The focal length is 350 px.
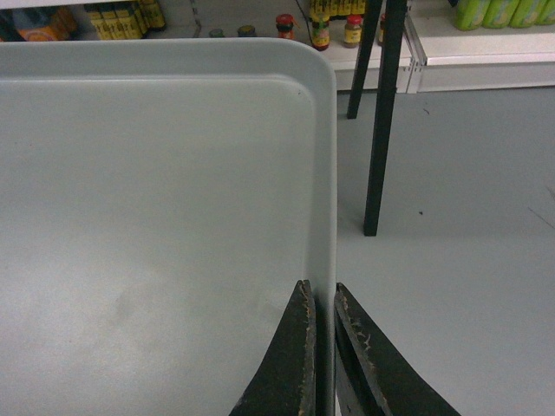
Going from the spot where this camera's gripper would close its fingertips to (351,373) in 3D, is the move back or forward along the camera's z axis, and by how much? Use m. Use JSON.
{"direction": "back", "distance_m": 0.024}

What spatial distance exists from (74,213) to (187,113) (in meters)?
0.063

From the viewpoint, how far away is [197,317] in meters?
0.105

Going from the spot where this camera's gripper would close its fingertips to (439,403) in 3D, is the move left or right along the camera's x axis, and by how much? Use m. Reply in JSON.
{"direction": "right", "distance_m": 0.018}

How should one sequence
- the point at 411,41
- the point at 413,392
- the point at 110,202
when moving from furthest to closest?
the point at 411,41, the point at 110,202, the point at 413,392

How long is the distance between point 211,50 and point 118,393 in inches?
5.57

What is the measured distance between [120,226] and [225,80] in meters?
0.085

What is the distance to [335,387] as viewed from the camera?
3.41 inches

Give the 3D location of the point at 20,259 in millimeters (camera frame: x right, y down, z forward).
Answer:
(-91, 16, 118)

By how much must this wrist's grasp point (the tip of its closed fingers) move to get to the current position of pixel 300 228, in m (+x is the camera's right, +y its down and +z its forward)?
(-0.003, -0.018, 0.018)

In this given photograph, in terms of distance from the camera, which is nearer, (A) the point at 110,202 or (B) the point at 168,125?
(A) the point at 110,202

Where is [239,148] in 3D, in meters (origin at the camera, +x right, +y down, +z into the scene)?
(-0.018, -0.027, 0.142)

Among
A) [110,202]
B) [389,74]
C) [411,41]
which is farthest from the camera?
[411,41]

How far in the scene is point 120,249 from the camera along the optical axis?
0.118 m

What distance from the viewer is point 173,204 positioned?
0.127 meters

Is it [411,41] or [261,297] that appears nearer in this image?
[261,297]

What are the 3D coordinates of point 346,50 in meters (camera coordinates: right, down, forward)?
(0.243, -0.634, 1.339)

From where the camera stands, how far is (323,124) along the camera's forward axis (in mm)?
139

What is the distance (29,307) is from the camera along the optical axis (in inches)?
4.28

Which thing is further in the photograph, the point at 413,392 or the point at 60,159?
the point at 60,159

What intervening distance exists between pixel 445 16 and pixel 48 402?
5.917 feet

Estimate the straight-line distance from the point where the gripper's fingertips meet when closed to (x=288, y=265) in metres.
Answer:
0.015

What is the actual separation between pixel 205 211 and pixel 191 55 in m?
0.083

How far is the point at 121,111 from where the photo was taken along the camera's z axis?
158mm

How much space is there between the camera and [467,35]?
135.9 centimetres

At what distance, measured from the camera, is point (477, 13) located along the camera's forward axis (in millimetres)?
1322

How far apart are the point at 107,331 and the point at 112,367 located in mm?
11
